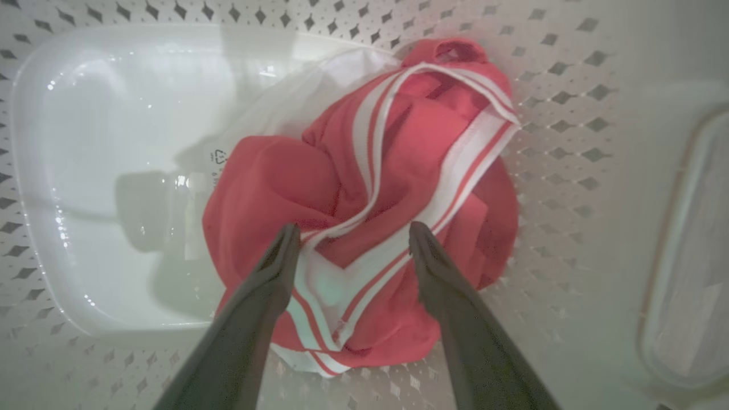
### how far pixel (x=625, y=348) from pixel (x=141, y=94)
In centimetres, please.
25.7

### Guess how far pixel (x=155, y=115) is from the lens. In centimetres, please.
15.6

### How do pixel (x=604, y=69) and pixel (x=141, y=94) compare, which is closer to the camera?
pixel (x=604, y=69)

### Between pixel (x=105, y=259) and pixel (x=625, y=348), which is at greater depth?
pixel (x=105, y=259)

